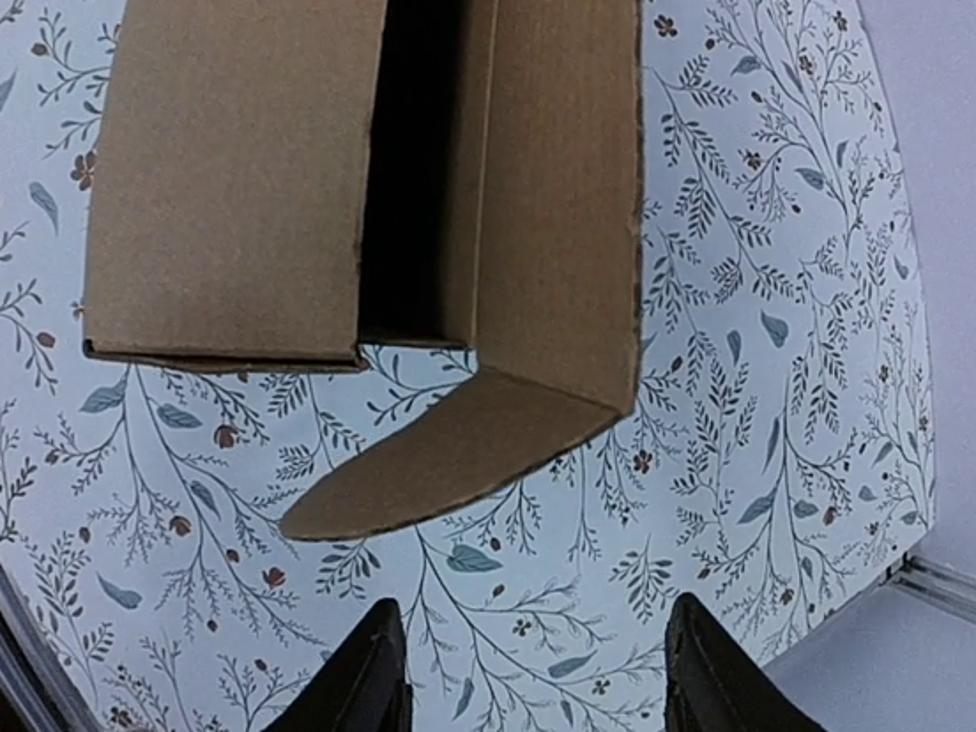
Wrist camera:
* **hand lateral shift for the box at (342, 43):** left 3.9 centimetres
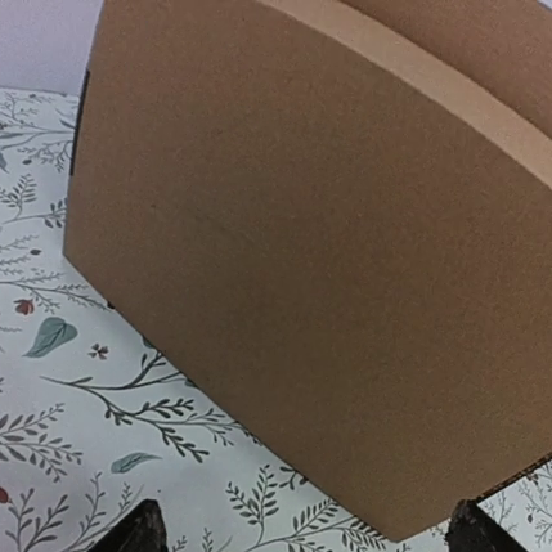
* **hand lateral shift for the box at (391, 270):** right 2.8 centimetres
